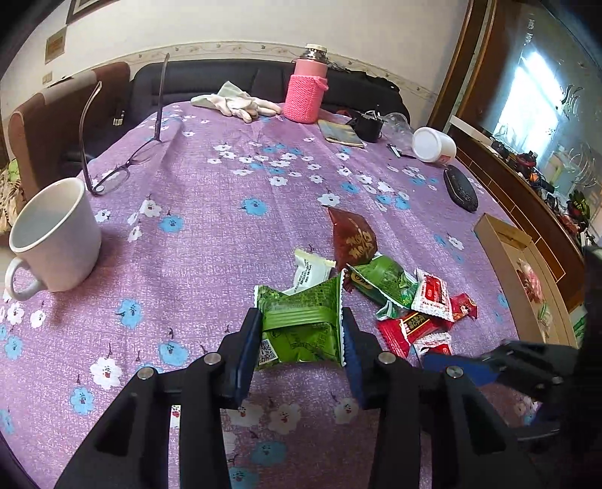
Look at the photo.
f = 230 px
Input: Please tell me the depth of pixel (247, 172) as seen from the camera.
Output: roughly 27 centimeters
Input: Pixel (188, 369) and pixel (171, 337): which of them is farther from the lens?
Output: pixel (171, 337)
Input: Camera-wise, pixel (400, 284) or pixel (300, 452), which is closer?
Output: pixel (300, 452)
Input: Camera-wise, pixel (420, 151) or pixel (188, 241), which is closer?
Output: pixel (188, 241)
Input: Estimate the distance that separates pixel (420, 151) and pixel (188, 241).
Output: roughly 52 centimeters
